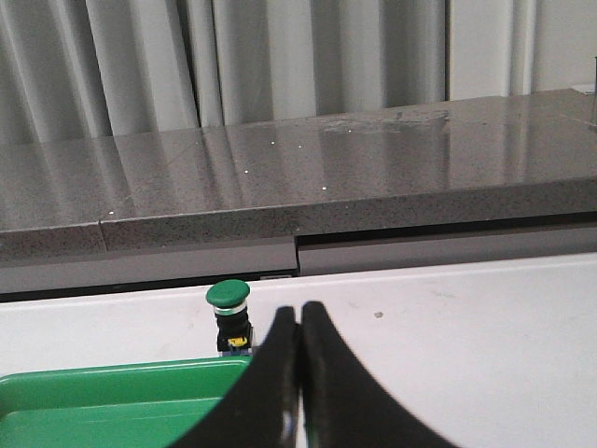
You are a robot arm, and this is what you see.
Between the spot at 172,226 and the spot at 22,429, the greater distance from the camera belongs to the spot at 172,226.
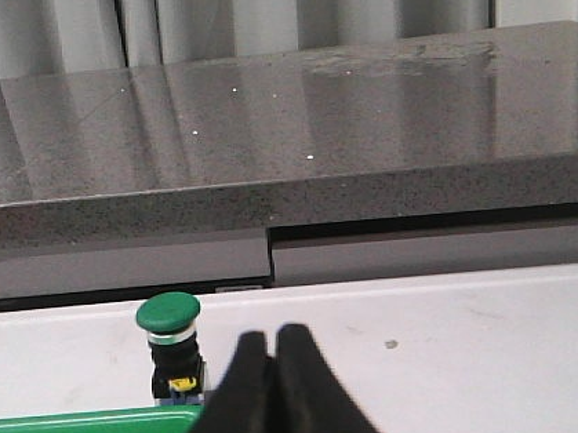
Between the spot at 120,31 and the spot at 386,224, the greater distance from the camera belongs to the spot at 120,31.
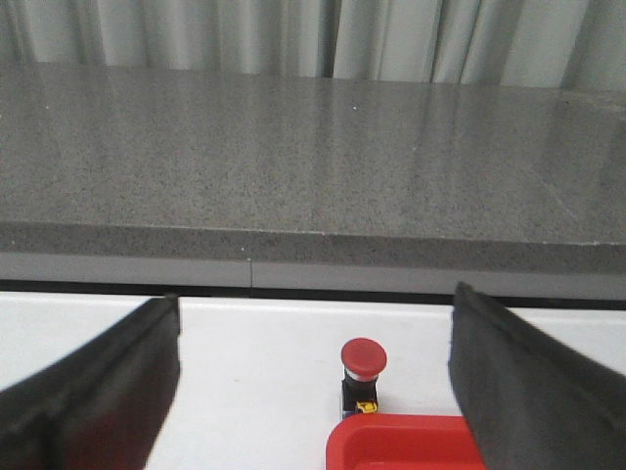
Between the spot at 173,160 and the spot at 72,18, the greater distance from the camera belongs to the spot at 72,18.
